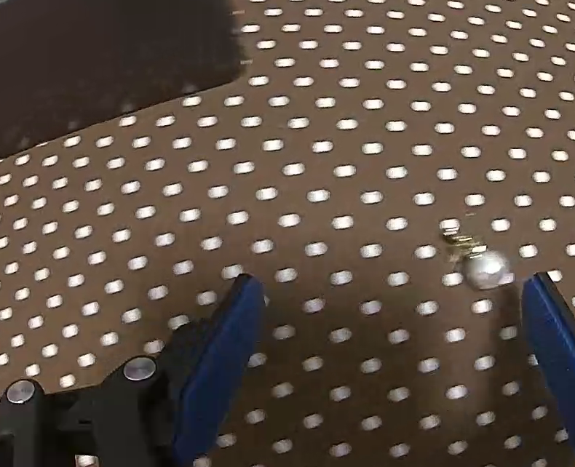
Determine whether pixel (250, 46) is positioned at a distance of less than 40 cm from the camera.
yes

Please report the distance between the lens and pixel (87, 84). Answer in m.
0.144 m

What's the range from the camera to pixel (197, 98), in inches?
6.4 in

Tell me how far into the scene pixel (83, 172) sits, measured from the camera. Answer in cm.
16.1 cm

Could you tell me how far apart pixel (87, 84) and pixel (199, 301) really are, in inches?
3.3 in

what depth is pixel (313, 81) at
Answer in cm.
15.8 cm

